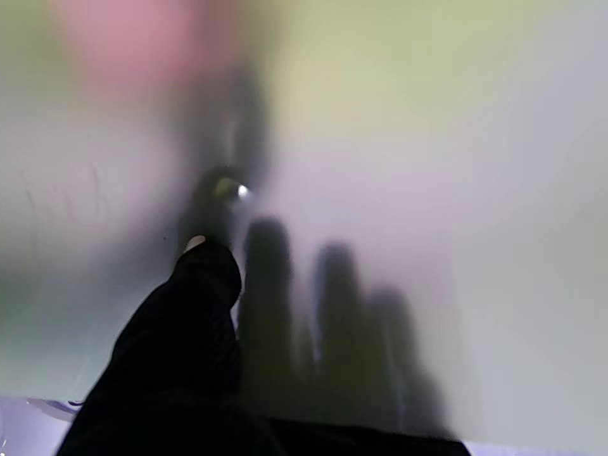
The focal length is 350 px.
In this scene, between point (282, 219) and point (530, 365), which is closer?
point (282, 219)

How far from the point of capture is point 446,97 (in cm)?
15.1

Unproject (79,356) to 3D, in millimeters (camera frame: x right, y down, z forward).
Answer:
(-96, 55, 135)

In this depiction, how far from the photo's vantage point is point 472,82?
0.494ft

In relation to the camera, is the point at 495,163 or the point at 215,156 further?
the point at 495,163

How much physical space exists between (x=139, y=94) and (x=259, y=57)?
0.048 meters

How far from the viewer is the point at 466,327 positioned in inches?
6.43

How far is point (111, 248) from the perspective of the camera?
0.136 meters

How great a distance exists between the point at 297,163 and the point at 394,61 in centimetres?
5.5

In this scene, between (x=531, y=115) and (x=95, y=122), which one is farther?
(x=531, y=115)

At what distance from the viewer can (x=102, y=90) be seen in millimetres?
126

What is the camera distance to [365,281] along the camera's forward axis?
6.00 inches

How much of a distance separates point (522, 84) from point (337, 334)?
0.128 meters

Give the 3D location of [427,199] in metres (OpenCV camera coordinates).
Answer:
(0.053, -0.012, 0.159)

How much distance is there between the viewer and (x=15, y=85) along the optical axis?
0.119 meters

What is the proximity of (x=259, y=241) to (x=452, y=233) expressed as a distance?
8.6cm

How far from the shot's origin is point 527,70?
0.502 ft

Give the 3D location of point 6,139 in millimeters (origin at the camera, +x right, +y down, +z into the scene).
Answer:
(-115, -34, 122)

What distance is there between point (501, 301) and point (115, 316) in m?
0.172

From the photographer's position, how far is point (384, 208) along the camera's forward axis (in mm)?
155

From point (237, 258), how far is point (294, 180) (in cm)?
4.0
